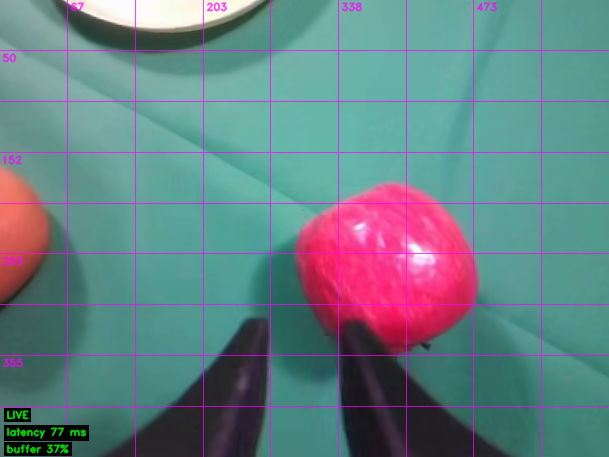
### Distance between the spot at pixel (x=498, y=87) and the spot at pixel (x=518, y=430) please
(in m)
0.207 m

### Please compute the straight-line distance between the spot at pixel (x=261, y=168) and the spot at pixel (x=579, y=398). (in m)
0.225 m

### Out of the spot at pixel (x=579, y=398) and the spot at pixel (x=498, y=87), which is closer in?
The spot at pixel (x=579, y=398)

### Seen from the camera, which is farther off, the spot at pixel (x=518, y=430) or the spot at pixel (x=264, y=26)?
The spot at pixel (x=264, y=26)

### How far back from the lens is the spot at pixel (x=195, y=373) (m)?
0.090 m

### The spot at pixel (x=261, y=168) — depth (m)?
0.303 m

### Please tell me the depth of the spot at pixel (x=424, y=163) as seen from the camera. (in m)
0.304 m

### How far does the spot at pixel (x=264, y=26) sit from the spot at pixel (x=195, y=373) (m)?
0.286 m

